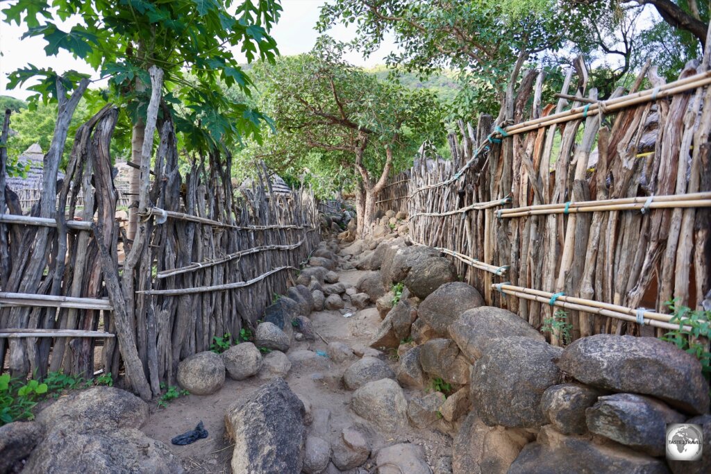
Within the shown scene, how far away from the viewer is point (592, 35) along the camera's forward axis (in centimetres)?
760

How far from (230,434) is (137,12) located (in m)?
3.37

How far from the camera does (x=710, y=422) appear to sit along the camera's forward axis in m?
1.61

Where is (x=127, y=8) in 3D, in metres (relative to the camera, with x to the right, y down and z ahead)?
(-1.75, -1.75, 2.87)

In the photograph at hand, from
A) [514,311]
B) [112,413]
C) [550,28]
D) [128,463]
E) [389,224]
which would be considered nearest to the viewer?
[128,463]

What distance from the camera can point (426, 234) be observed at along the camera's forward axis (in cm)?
635

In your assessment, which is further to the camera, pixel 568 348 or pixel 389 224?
pixel 389 224

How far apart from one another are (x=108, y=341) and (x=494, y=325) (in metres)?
3.01

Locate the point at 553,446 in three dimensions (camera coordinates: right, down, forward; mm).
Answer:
(1073, 1135, 2031)

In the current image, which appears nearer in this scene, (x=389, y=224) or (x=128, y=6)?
(x=128, y=6)

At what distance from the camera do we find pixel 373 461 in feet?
9.81

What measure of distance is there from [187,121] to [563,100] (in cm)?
322

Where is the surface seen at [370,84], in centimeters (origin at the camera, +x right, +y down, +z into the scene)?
(39, -396, 974)

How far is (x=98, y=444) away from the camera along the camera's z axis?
6.91ft

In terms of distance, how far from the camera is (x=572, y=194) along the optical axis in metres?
2.63

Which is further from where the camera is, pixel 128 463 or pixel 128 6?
pixel 128 6

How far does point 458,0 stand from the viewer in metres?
6.43

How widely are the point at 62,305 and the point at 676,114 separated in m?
4.30

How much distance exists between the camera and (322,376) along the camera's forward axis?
159 inches

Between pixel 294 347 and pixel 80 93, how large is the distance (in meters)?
3.37

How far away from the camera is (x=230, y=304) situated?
13.6ft

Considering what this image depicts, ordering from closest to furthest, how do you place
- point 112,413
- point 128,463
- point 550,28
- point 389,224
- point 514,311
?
point 128,463
point 112,413
point 514,311
point 550,28
point 389,224

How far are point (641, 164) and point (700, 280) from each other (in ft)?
2.50
